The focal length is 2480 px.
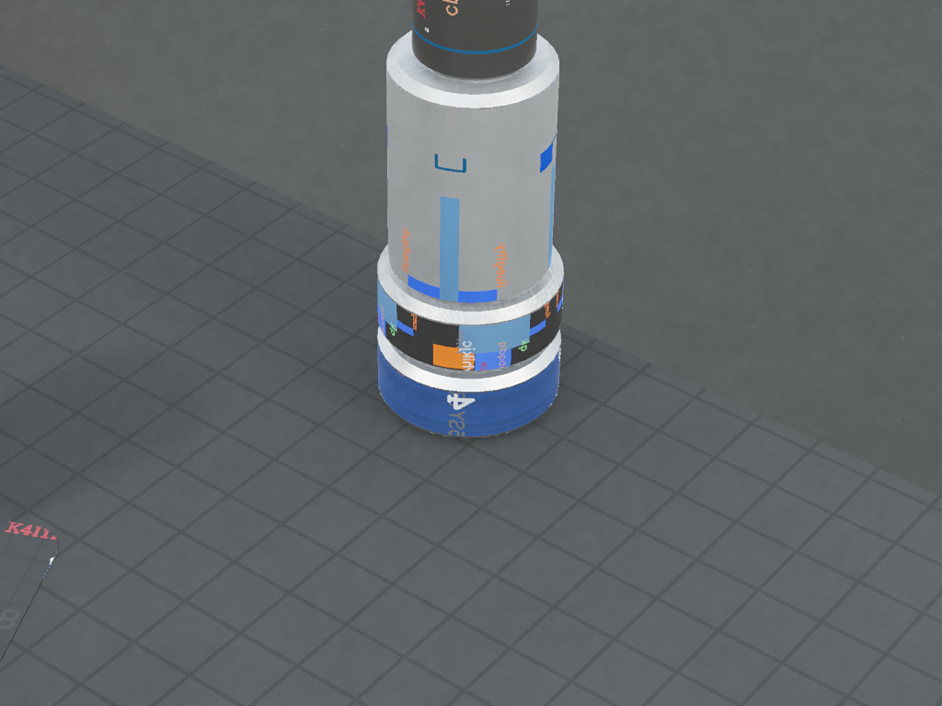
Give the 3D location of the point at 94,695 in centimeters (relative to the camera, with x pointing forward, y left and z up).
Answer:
(100.5, 15.3, -13.9)

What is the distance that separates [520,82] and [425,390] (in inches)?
6.23

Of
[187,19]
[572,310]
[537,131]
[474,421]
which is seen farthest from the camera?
[187,19]

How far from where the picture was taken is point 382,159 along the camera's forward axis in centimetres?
281.1

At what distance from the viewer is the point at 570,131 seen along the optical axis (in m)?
2.861

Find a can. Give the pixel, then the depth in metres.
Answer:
(471, 178), 1.053 metres

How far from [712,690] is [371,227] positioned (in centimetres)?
172.7

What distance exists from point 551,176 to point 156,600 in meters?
0.250

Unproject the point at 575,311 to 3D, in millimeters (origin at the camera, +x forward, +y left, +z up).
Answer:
(2587, -109, 44)

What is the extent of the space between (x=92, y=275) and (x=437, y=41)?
285 millimetres

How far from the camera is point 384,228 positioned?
2702 mm

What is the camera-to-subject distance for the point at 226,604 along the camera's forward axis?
104.8 centimetres

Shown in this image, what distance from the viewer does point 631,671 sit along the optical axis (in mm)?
1019

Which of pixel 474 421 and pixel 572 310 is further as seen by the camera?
pixel 572 310

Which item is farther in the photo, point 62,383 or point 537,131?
point 62,383

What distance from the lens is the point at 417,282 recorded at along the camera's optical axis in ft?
3.599

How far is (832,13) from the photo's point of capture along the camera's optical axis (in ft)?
10.123

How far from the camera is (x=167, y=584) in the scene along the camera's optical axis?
105.7 cm
